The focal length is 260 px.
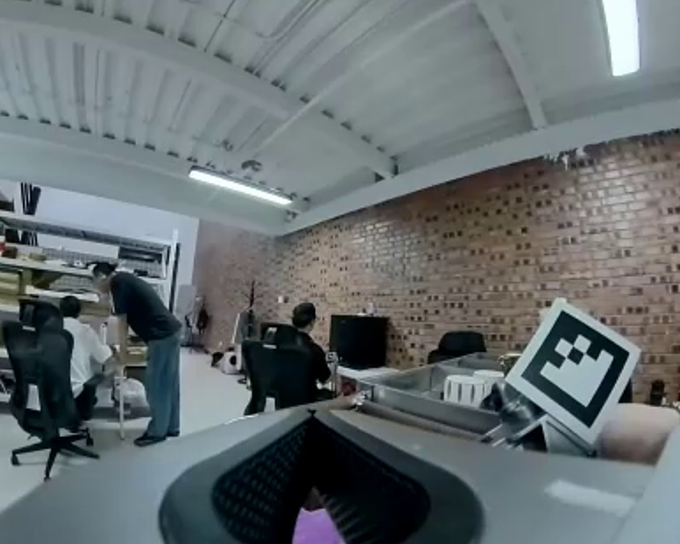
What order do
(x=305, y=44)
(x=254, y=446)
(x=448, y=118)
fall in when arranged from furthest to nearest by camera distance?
1. (x=448, y=118)
2. (x=305, y=44)
3. (x=254, y=446)

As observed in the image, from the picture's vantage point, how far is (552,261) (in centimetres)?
200.3

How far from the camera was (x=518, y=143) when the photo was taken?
7.629 ft

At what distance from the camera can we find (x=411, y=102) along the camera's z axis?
91.98 inches

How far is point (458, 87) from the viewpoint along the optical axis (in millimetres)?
2067

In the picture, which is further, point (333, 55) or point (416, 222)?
point (416, 222)

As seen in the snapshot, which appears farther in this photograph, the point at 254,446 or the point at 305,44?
the point at 305,44

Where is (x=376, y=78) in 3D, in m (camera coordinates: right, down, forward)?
(0.363, -1.736, 2.084)

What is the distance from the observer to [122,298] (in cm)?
161.3

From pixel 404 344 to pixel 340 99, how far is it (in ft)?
8.41

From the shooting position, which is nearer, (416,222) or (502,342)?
(502,342)

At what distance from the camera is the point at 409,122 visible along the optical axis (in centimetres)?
259.7

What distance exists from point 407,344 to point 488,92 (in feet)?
8.44

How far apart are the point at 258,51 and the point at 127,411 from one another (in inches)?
147.97

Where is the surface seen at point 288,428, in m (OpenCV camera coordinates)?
(-0.017, 0.055, 0.083)

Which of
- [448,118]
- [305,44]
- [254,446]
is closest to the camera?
[254,446]

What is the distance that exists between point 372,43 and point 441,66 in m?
0.61

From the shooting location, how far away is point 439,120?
2528 mm

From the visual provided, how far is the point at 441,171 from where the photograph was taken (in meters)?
2.86

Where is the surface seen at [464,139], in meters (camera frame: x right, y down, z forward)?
(1.428, -1.483, 2.732)

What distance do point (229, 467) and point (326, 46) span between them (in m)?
2.56

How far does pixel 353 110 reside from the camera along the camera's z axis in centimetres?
248.9

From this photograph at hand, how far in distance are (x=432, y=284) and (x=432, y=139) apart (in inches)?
64.79
